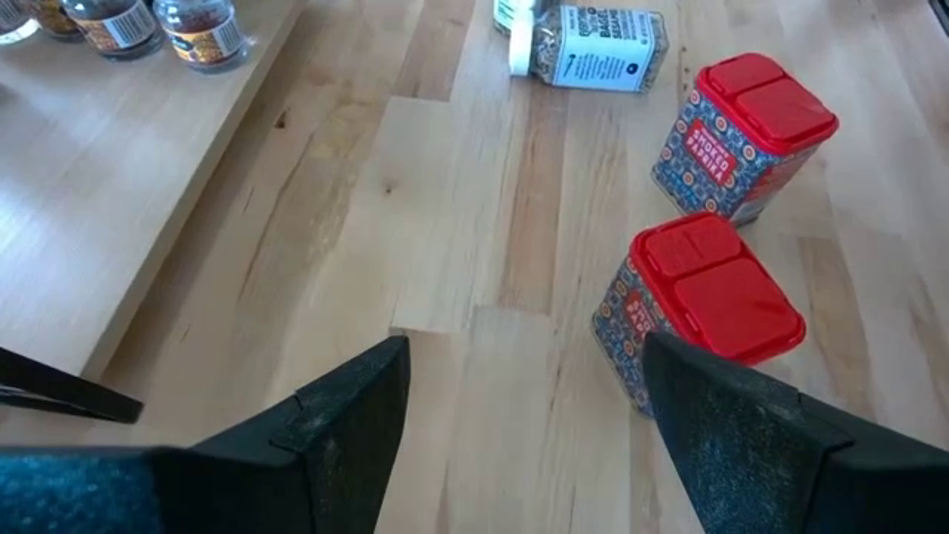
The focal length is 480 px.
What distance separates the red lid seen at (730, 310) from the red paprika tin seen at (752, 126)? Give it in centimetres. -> approximately 11.0 cm
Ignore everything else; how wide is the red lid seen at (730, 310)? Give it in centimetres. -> approximately 6.4 cm
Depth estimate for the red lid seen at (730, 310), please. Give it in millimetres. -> approximately 186 mm
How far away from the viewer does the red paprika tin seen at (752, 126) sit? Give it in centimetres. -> approximately 23.9 cm
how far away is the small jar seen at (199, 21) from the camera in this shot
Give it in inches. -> approximately 10.8 in
